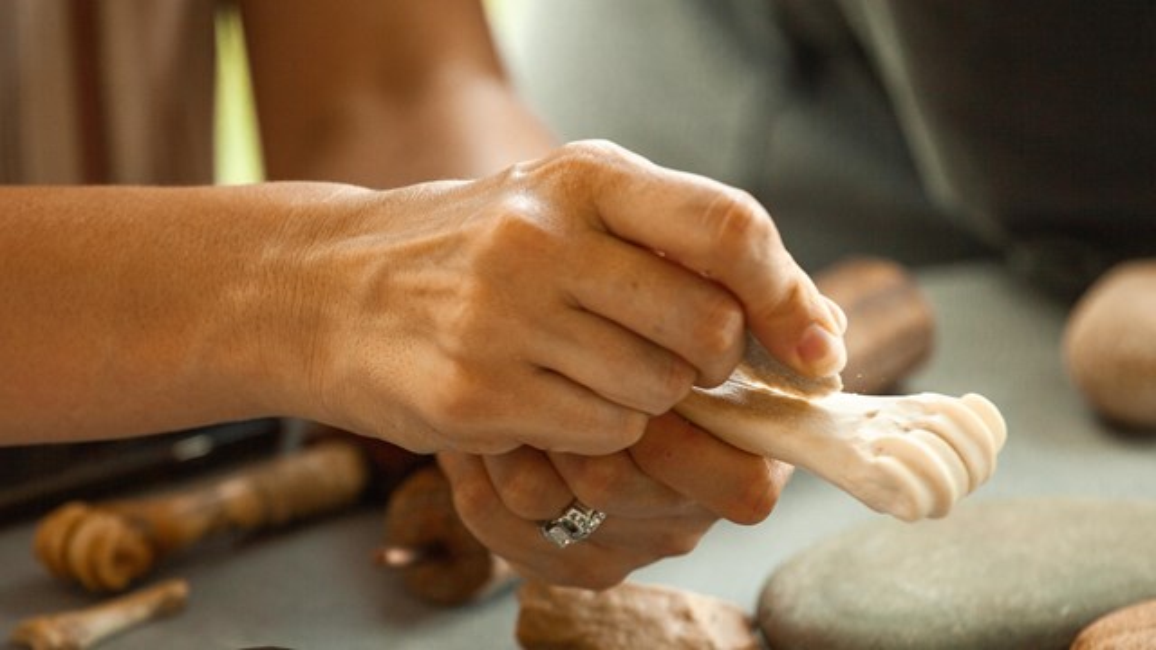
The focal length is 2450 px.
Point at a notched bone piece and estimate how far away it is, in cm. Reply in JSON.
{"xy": [864, 439], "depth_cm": 60.7}
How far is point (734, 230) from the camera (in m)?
0.569
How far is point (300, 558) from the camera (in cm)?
80.4
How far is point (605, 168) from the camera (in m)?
0.584
